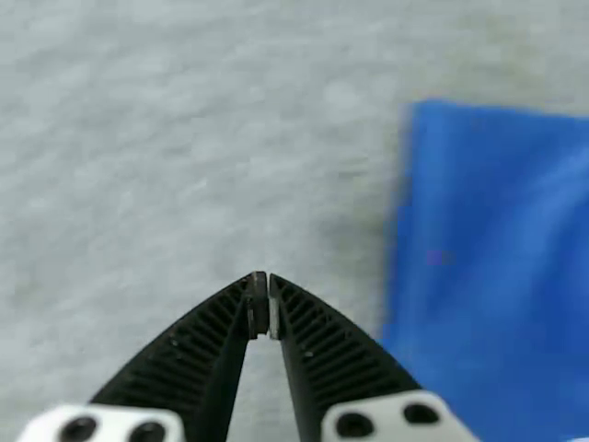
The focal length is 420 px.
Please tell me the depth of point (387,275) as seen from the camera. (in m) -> About 0.203 m.
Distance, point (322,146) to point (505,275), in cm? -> About 11.3 cm.
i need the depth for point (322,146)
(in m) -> About 0.199 m.
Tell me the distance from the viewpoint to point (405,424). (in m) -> About 0.072 m.
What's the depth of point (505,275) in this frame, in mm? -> About 211 mm.
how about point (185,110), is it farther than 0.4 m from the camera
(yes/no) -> No.
